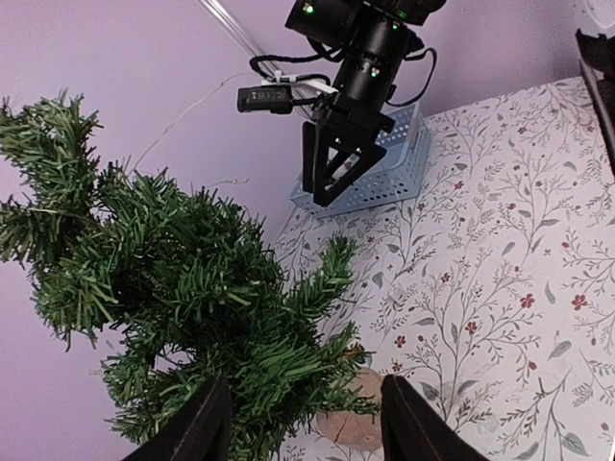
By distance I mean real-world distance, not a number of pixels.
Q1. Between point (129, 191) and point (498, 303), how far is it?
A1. ~390 mm

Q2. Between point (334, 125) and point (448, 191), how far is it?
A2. ~326 mm

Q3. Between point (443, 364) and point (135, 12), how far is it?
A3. ~936 mm

